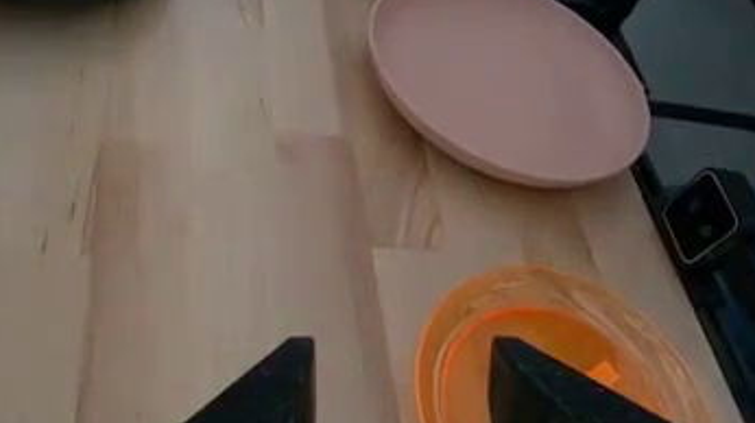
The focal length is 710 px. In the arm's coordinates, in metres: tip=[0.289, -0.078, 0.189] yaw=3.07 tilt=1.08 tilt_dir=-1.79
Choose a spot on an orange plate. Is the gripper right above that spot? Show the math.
Orange plate: pixel (526, 301)
Where the gripper would land: below the image
Error right in the image ≈ 0.137 m
Error up in the image ≈ 0.174 m
Image right, in the arm's axes = (cos(yaw), sin(yaw)) = (cos(3.07), sin(3.07)) = (-0.997, 0.072)
Image up, in the arm's axes = (-sin(yaw), cos(yaw)) = (-0.072, -0.997)
Move = error right × image right + error up × image up = 0.137 × (-0.997, 0.072) + 0.174 × (-0.072, -0.997) = (-0.149, -0.164) m
Goal = tip + move = (0.289, -0.078) + (-0.149, -0.164) = (0.140, -0.242) m
Length of the move = √((-0.149)² + (-0.164)²) = 0.222 m
Lined up (within 0.02 m)? 0.222 ≥ 0.02, so no
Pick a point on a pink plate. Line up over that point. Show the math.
Pink plate: pixel (511, 83)
Where the gripper would land: below the image
Error right in the image ≈ 0.150 m
Error up in the image ≈ 0.353 m
Image right, in the arm's axes = (cos(yaw), sin(yaw)) = (cos(3.07), sin(3.07)) = (-0.997, 0.072)
Image up, in the arm's axes = (-sin(yaw), cos(yaw)) = (-0.072, -0.997)
Move = error right × image right + error up × image up = 0.150 × (-0.997, 0.072) + 0.353 × (-0.072, -0.997) = (-0.175, -0.341) m
Goal = tip + move = (0.289, -0.078) + (-0.175, -0.341) = (0.114, -0.419) m
Length of the move = √((-0.175)² + (-0.341)²) = 0.383 m
Lined up already (within 0.02 m)? 0.383 ≥ 0.02, so no
